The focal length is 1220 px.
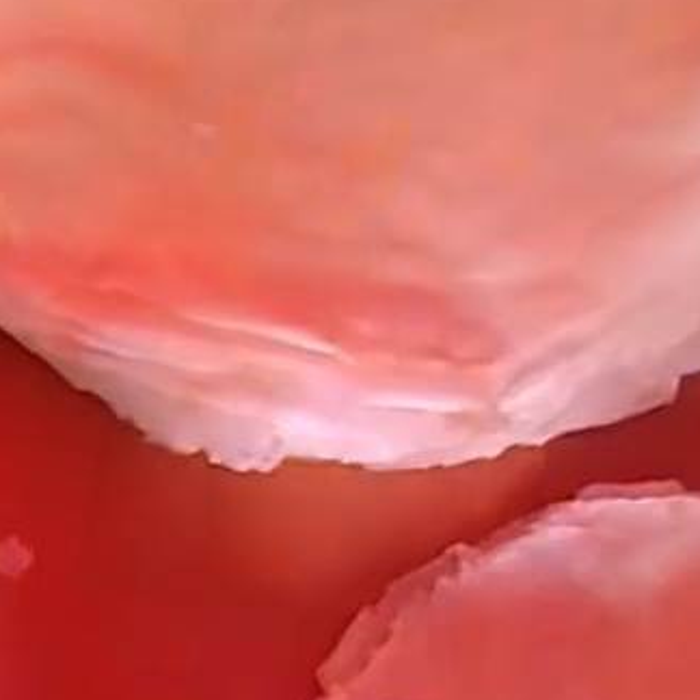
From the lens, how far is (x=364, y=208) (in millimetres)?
461

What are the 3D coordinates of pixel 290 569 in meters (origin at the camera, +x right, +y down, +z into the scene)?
(-0.021, 0.073, 0.409)

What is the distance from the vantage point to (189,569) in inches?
16.00

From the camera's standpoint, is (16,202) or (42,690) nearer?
(42,690)

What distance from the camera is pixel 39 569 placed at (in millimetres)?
402

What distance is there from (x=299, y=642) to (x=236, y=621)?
0.022 meters

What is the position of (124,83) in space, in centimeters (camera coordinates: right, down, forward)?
(-8.9, -10.5, 47.0)

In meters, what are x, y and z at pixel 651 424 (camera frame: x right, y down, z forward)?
(0.104, 0.026, 0.446)

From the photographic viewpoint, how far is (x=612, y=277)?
1.432 ft

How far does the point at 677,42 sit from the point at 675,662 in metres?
0.228

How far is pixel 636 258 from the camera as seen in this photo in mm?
440

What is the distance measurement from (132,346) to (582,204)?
17.2 cm

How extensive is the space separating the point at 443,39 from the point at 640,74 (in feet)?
0.250

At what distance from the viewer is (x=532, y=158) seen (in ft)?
1.532

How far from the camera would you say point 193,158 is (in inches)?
18.16

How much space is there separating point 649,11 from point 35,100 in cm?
23.8

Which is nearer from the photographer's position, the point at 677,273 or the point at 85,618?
the point at 85,618

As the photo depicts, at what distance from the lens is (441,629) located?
401mm

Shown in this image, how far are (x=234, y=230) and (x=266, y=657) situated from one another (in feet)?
0.502

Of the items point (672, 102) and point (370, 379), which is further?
point (672, 102)

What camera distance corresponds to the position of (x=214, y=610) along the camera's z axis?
0.400 m
